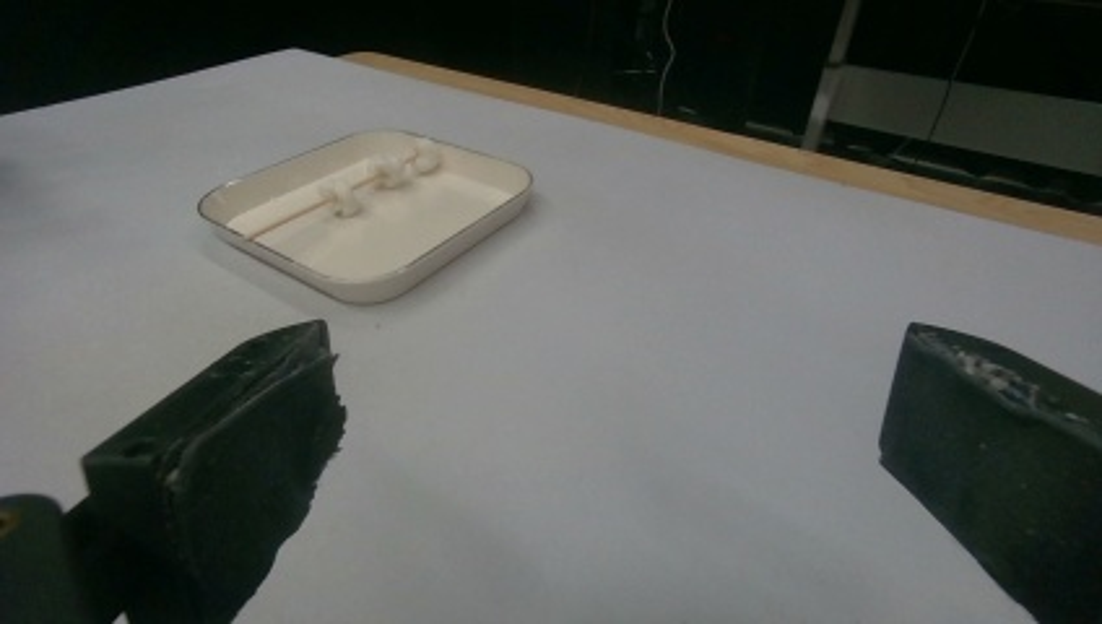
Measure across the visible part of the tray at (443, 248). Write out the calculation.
Physical size ≈ 15.6 cm
Opposite edges: (262, 259), (506, 162)
Size in pixels = sqrt((506 - 262)^2 + (259 - 162)^2) = 263 px
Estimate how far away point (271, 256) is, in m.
0.278
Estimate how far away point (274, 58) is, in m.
0.609
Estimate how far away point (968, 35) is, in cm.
137.2
